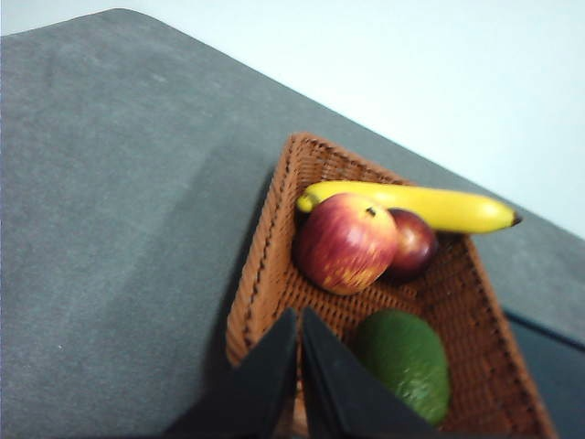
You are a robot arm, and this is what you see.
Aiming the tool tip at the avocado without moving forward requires 59 mm right and 85 mm down.
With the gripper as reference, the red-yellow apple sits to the right.
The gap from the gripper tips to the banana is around 277 mm.
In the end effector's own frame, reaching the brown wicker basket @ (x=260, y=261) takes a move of 22 mm left, 31 mm down and 102 mm forward.
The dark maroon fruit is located 230 mm from the end effector's fingertips.
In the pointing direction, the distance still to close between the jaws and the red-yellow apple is 154 mm.
